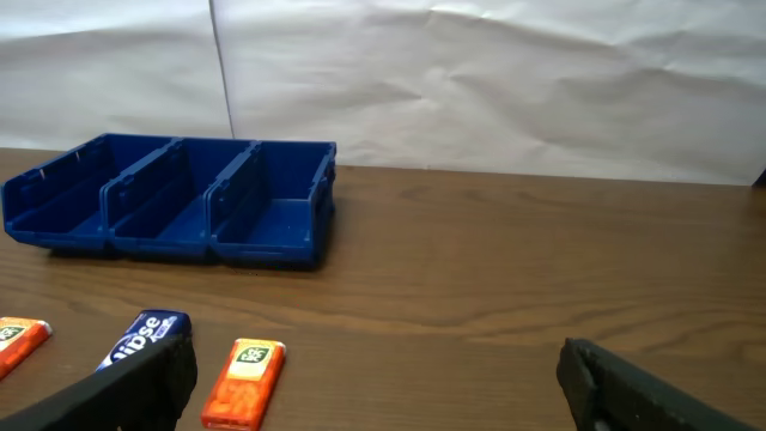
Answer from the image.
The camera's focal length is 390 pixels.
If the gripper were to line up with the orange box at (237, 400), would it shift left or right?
left
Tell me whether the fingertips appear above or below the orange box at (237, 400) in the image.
above
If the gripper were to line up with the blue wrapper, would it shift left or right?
left
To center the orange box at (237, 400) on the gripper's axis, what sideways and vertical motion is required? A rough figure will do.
left 9 cm, then down 15 cm
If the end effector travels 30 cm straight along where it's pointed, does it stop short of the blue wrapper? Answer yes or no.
no
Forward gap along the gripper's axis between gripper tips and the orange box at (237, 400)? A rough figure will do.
9 cm
